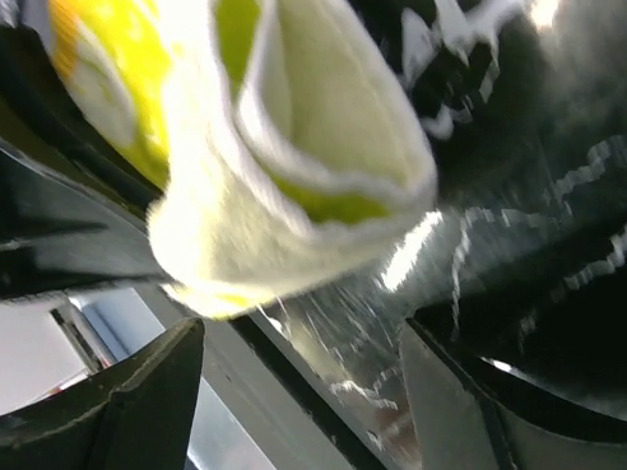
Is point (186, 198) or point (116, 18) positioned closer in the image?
point (186, 198)

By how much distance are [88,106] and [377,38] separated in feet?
0.454

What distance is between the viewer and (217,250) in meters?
0.113

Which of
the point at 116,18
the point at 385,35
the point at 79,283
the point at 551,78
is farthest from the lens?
the point at 79,283

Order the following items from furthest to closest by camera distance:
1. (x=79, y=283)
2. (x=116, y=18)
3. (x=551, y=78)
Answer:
(x=79, y=283) → (x=116, y=18) → (x=551, y=78)

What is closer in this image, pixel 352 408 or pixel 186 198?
pixel 186 198

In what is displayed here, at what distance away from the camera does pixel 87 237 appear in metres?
0.182

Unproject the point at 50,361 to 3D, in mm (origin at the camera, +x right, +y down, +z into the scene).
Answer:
(-1086, 520, 2005)

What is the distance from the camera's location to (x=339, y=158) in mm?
110

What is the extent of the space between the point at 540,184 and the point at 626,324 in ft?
0.105

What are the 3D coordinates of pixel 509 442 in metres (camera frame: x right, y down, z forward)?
(0.028, 0.030, 0.071)

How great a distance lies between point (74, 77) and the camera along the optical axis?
196 mm

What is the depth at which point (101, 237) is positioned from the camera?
181mm

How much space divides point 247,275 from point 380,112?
0.152 ft

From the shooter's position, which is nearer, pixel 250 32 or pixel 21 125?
pixel 250 32

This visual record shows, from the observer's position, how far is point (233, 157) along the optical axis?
100mm

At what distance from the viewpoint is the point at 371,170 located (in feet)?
0.357

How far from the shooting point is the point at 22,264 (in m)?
0.190

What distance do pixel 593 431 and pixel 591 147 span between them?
0.047m

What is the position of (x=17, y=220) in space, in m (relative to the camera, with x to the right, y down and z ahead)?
(-0.110, -0.005, 0.184)

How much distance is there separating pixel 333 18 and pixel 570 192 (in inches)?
2.27

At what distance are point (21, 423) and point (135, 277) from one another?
116mm

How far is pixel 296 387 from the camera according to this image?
253 millimetres
